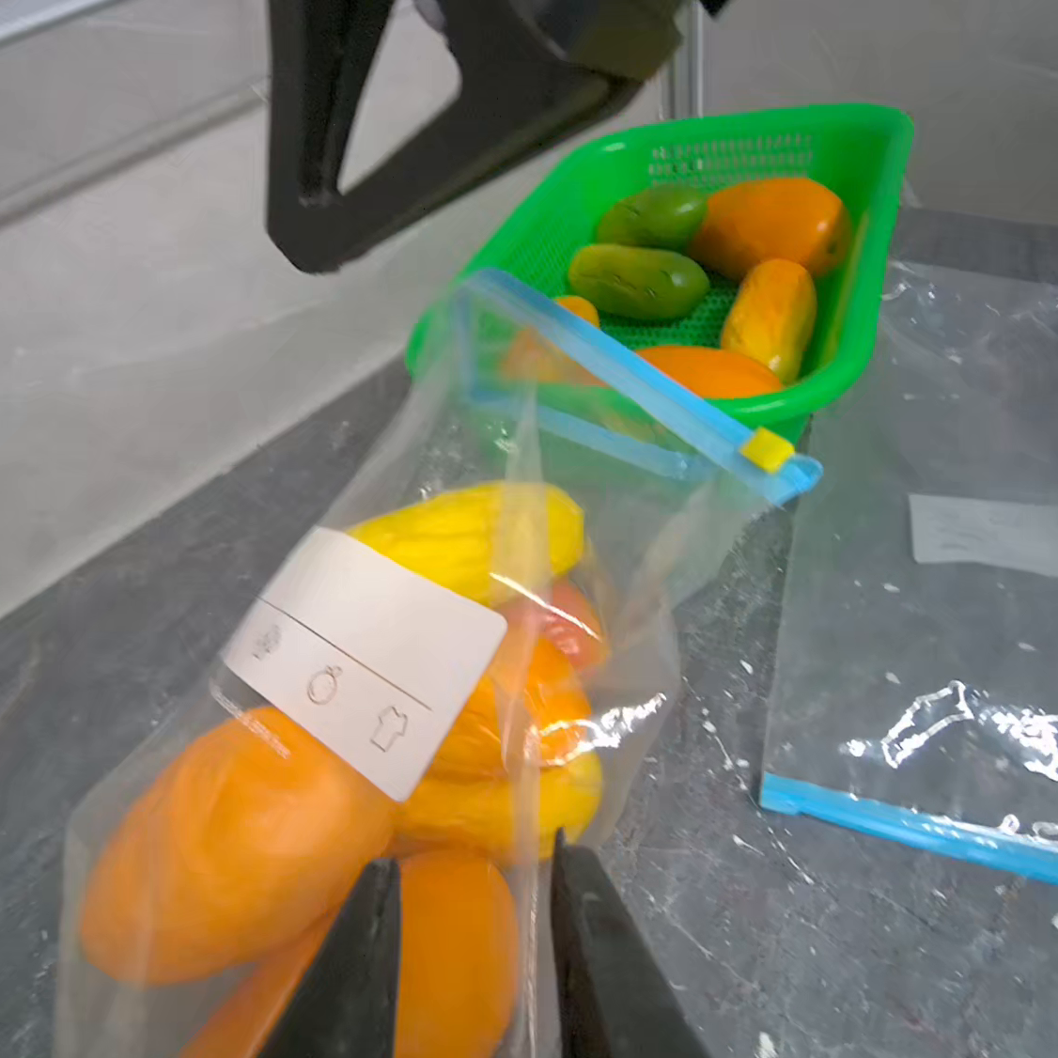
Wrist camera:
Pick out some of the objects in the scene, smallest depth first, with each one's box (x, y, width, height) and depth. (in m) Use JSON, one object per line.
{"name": "orange mango", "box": [637, 346, 148, 53], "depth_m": 0.350}
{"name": "orange mango", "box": [721, 258, 96, 128], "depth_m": 0.402}
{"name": "green plastic basket", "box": [462, 104, 451, 337], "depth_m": 0.471}
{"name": "orange mango", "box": [687, 178, 164, 104], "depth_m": 0.477}
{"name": "green mango", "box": [568, 244, 141, 76], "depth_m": 0.495}
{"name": "green mango", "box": [596, 185, 112, 66], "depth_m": 0.503}

